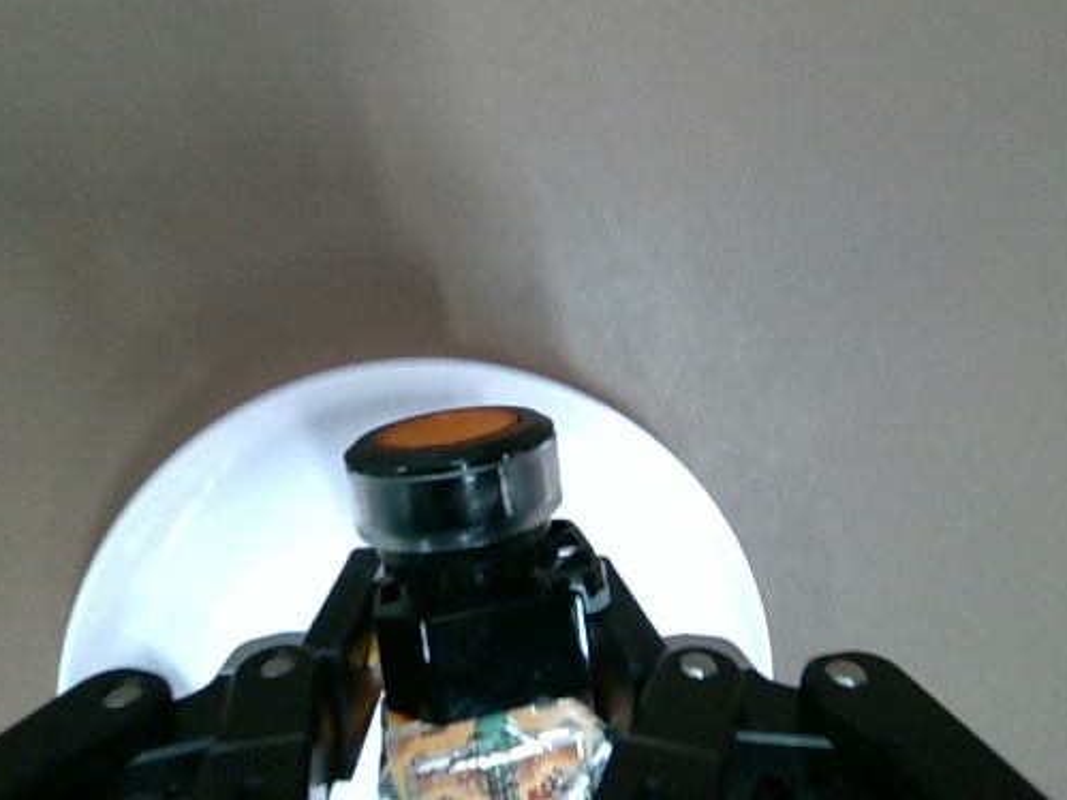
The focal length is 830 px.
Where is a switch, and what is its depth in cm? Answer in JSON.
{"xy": [454, 495], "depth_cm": 12.5}
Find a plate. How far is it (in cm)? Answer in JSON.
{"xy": [217, 544], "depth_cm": 22.0}
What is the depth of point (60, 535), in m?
0.221
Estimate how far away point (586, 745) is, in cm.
12.8
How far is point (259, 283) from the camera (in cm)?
22.1
